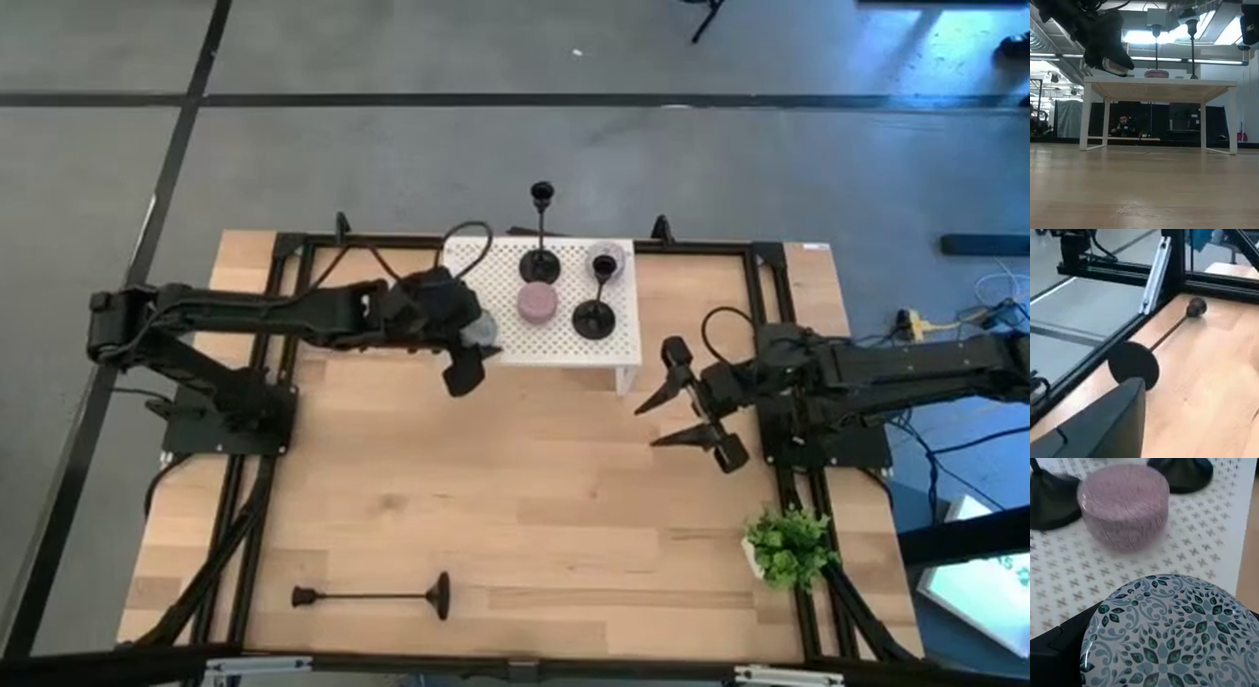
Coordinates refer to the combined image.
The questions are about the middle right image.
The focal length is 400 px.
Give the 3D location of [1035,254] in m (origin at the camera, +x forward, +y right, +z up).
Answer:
(3.652, -0.948, 0.792)

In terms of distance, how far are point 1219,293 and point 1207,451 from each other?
1.252 feet

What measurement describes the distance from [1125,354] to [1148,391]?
57mm

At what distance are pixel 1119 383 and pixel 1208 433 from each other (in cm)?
13.7

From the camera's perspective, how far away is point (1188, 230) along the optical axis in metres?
0.729

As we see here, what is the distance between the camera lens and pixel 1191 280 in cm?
77.1

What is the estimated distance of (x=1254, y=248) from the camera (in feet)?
2.184

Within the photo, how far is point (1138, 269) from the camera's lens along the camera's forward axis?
838 mm

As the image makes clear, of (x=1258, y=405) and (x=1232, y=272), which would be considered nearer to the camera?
(x=1258, y=405)

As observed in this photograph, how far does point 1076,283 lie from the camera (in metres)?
3.021

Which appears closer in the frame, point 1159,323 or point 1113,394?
point 1113,394

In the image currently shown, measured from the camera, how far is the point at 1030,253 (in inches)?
144.05

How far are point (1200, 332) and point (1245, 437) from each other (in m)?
0.238

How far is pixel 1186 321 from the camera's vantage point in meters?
0.667

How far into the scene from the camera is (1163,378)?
532 mm

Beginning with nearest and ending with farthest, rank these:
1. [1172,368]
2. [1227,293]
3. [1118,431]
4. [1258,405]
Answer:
[1118,431] → [1258,405] → [1172,368] → [1227,293]

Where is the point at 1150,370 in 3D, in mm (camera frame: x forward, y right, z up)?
(482, 9, -32)

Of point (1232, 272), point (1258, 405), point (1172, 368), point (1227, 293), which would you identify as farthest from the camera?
point (1232, 272)

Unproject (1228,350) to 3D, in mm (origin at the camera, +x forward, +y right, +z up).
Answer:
(575, 123, -11)

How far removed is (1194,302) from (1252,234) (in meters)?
1.477

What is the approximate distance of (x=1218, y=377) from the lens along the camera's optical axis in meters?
0.523

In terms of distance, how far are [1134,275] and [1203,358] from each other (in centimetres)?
31.3

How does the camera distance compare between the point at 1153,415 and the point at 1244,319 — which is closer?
the point at 1153,415
